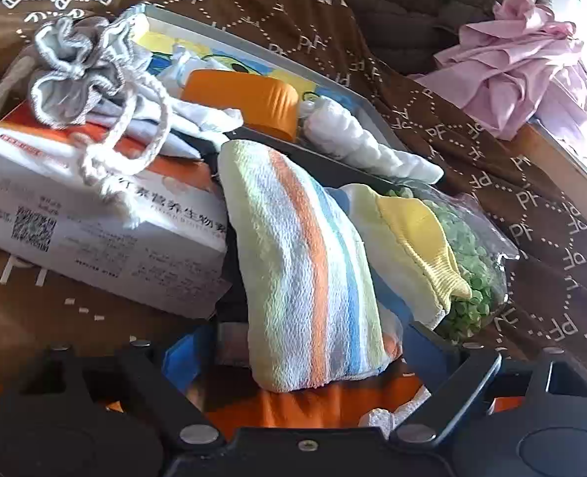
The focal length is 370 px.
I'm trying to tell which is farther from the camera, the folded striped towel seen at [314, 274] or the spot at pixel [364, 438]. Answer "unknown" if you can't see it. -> The folded striped towel seen at [314, 274].
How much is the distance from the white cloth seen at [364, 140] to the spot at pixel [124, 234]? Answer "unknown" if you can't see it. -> 7.8 in.
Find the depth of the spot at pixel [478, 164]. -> 18.8 in.
